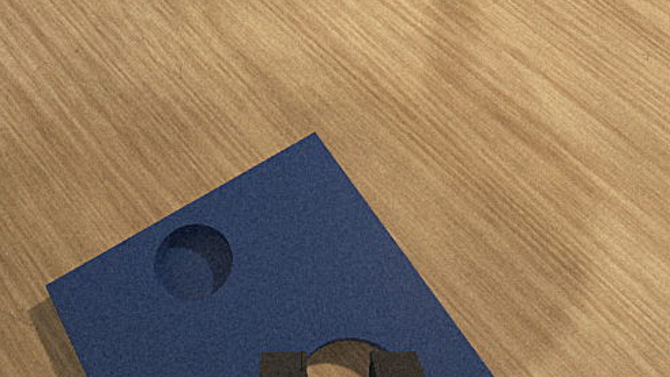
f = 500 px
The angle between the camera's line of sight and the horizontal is 66°.
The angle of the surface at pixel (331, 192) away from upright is 90°.
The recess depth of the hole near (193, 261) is 10 mm.
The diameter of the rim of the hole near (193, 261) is 31 mm.
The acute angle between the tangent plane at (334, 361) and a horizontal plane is 0°.
